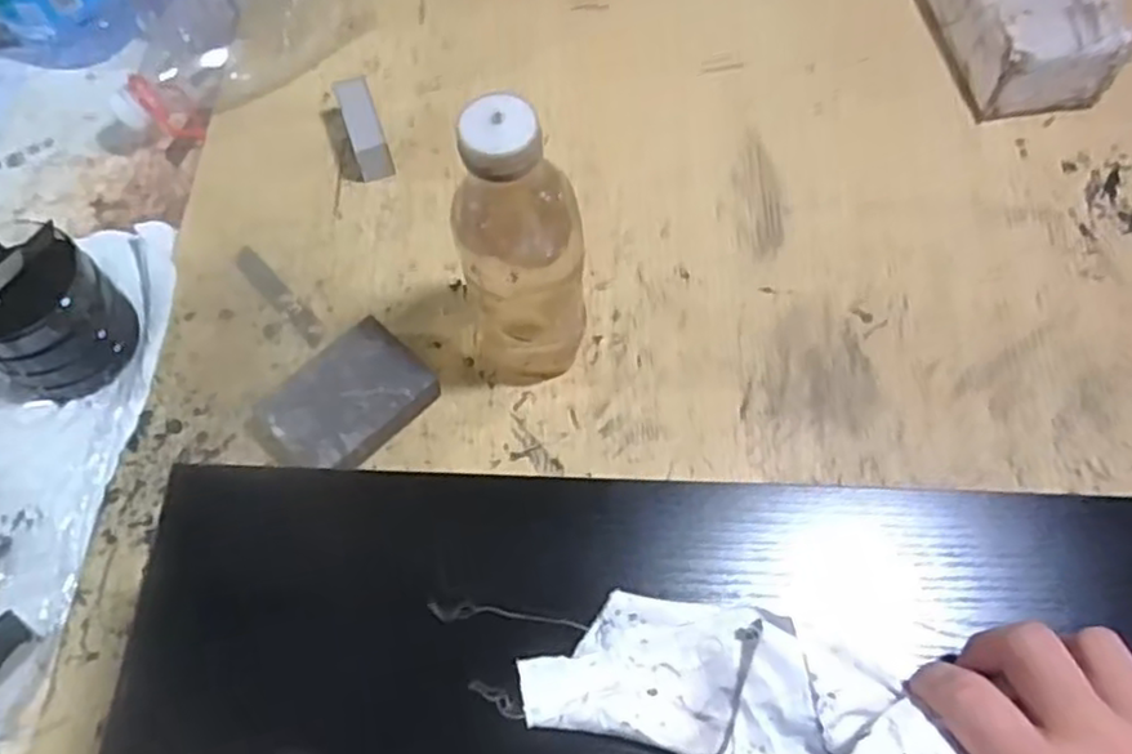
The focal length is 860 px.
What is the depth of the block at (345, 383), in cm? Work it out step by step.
Endpoints: (275, 462), (407, 347)
Real size: about 11.3 cm
Size in pixels = sqrt((407 - 275)^2 + (462 - 347)^2) = 175 px
Distance from the camera = focal length * real size / size in pixels = 860 * 11.3 / 175 = 55.5 cm
